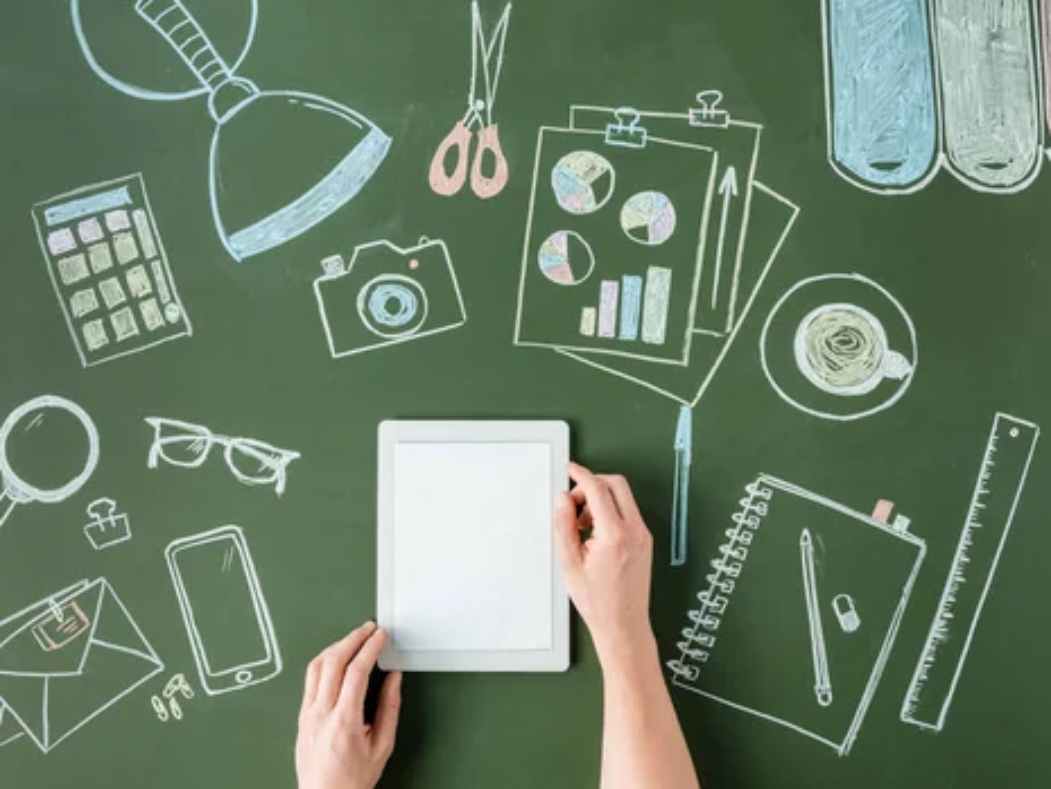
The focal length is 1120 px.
Q1. The white tablet at (471, 545) — depth?
A1. About 1.083 meters.

Q2. Distance of the spot at pixel (850, 423) from the lens?
A2. About 1.109 meters.

Q3. How far away from the viewer does the spot at pixel (936, 304) sit?
A3. About 1.121 meters.

Q4. How far does the camera sit from the spot at pixel (683, 132)?
A4. About 1.124 meters.

Q5. Where along the depth axis is the spot at pixel (419, 362), counting from the camera?
A5. About 1.108 meters.

Q6. Find the distance between the spot at pixel (850, 423) and the white tablet at (471, 545).
A6. About 0.392 meters.

Q7. Q: distance between the spot at pixel (936, 304) and the spot at pixel (683, 132)?
A7. About 0.305 meters.

